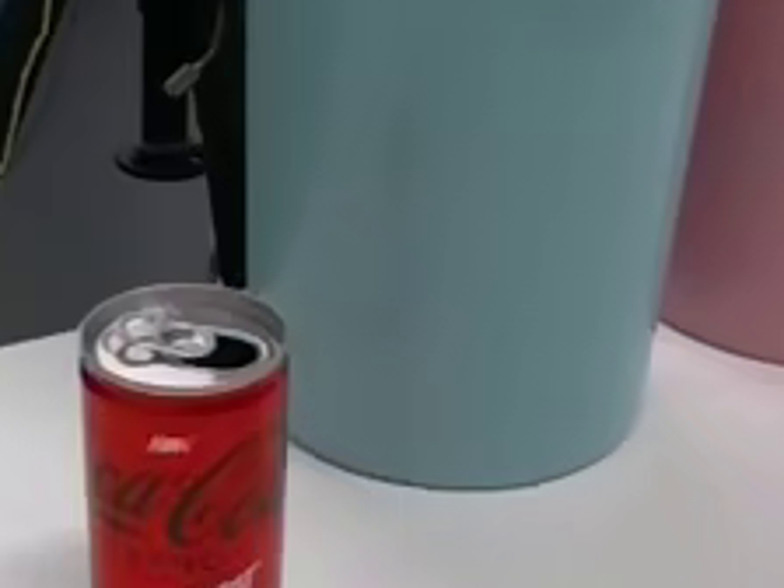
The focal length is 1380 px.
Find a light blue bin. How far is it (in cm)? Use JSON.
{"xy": [467, 103], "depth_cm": 39.5}
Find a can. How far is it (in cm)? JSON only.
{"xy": [187, 495], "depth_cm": 33.3}
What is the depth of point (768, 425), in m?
0.510
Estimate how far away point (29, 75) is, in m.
0.839
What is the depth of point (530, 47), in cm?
38.7
